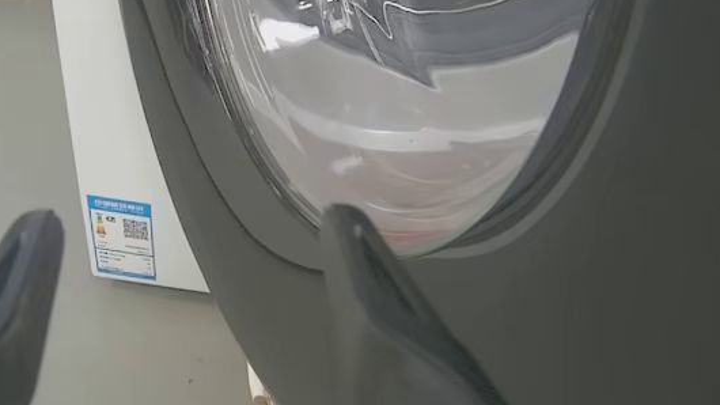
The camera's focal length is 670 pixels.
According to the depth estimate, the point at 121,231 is 25.9 in from the camera.
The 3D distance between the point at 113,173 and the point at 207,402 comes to 9.0 in.
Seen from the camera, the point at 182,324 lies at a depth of 26.8 in.
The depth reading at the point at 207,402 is 24.4 in.
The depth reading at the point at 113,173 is 23.9 in.
